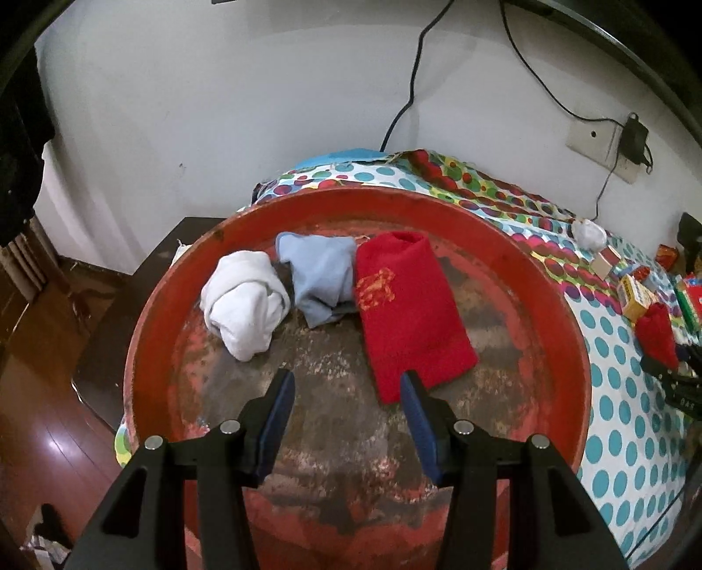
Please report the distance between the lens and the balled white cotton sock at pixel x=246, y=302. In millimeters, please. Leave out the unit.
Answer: 154
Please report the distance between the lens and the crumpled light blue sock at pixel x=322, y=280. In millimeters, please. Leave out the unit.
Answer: 169
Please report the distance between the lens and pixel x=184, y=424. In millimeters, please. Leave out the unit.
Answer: 143
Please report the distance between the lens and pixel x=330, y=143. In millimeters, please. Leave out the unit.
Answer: 383
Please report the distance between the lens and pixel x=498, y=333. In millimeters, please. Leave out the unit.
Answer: 189
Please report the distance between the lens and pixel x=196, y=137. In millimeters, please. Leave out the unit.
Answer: 407
